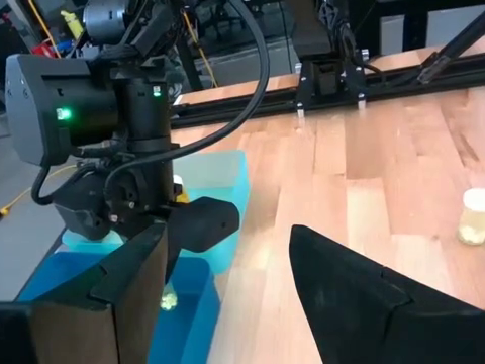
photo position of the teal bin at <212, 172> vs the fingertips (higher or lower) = higher
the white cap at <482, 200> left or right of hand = right
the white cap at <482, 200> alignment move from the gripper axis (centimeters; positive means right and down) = 26.0, 6.5
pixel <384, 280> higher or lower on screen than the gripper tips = lower
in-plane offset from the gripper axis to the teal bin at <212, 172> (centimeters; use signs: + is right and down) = 0.7, 10.8
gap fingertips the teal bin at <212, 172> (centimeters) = 43.1
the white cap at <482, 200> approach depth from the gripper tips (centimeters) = 19.3
